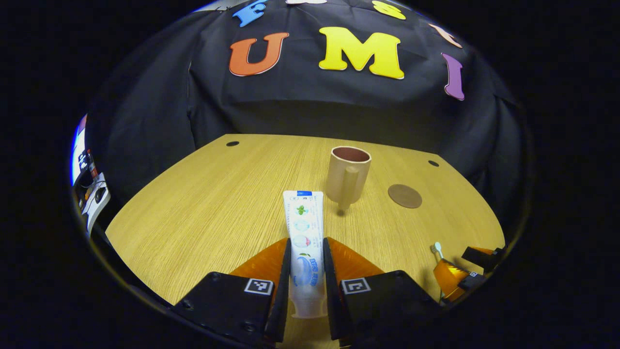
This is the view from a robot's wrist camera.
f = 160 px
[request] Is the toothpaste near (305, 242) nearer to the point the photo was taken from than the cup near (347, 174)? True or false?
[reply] true
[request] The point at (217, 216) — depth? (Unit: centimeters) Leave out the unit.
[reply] 22.1
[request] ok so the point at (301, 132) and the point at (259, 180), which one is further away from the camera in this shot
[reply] point at (301, 132)
